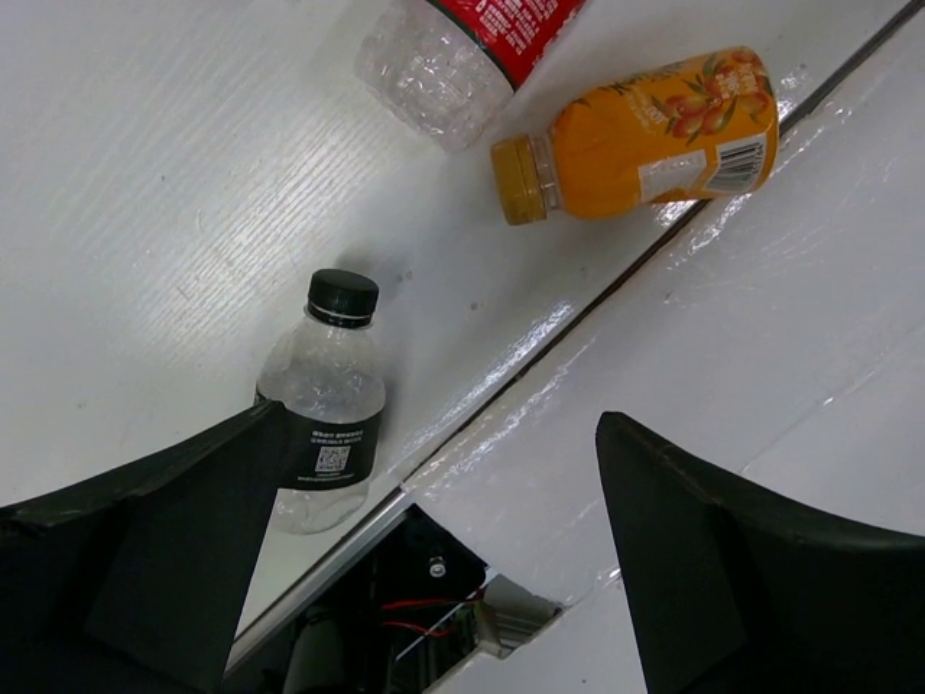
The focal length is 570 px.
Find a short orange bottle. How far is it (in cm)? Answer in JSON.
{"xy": [682, 130], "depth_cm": 22.8}
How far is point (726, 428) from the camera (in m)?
0.343
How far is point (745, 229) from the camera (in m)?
0.304
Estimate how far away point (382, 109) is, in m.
0.273
